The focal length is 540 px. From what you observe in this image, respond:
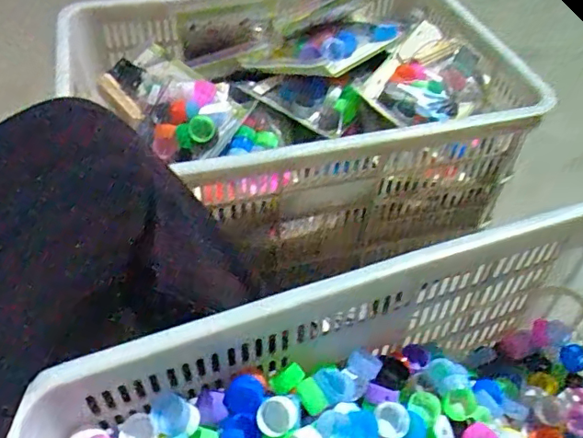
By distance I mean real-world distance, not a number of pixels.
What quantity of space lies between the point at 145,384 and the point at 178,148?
0.337 m

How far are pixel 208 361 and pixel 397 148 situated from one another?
1.105 ft

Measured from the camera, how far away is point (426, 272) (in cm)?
50.7

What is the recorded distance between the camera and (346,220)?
0.733 m

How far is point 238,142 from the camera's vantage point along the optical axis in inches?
27.37

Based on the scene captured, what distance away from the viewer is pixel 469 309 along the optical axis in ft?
1.964

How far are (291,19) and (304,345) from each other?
48.4 cm

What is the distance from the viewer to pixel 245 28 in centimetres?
79.7

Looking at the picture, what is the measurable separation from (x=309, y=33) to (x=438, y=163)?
0.284m

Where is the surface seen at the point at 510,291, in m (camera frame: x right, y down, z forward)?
(0.248, 0.082, 0.608)

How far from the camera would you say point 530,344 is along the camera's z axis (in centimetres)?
66.8

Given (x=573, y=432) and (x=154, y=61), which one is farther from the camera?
(x=154, y=61)

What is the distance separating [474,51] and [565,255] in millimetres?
333

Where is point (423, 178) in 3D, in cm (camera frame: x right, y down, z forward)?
(17.3, -5.4, 70.4)

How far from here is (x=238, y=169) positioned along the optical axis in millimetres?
602

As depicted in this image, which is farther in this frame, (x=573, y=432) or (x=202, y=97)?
(x=202, y=97)

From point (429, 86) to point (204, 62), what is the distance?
322 millimetres

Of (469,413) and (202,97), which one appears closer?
(469,413)

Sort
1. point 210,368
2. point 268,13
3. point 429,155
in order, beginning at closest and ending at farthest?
point 210,368
point 429,155
point 268,13

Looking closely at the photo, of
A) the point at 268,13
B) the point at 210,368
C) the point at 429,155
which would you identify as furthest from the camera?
the point at 268,13

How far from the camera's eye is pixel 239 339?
46.0 cm

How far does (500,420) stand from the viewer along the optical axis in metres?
0.584

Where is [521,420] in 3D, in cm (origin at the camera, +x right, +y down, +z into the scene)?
(25.4, 22.1, 59.1)
